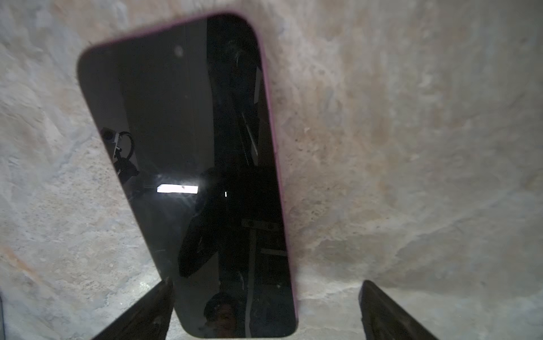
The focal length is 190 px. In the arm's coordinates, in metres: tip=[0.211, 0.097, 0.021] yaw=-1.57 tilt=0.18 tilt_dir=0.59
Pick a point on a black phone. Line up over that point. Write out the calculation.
Black phone: pixel (225, 230)
Spot straight below the gripper: (260, 278)
Error right in the picture ≈ -0.018 m
Error up in the picture ≈ 0.027 m
Picture right, in the arm's axes = (cos(yaw), sin(yaw)) = (cos(-1.57), sin(-1.57)) = (0.001, -1.000)
Picture up, in the arm's axes = (-sin(yaw), cos(yaw)) = (1.000, 0.001)
Move = error right × picture right + error up × picture up = -0.018 × (0.001, -1.000) + 0.027 × (1.000, 0.001) = (0.027, 0.018) m
Target = tip + move = (0.211, 0.097) + (0.027, 0.018) = (0.238, 0.115) m
Length of the move = √(0.027² + 0.018²) = 0.032 m
Lined up before the move (within 0.02 m)? 0.032 ≥ 0.02, so no
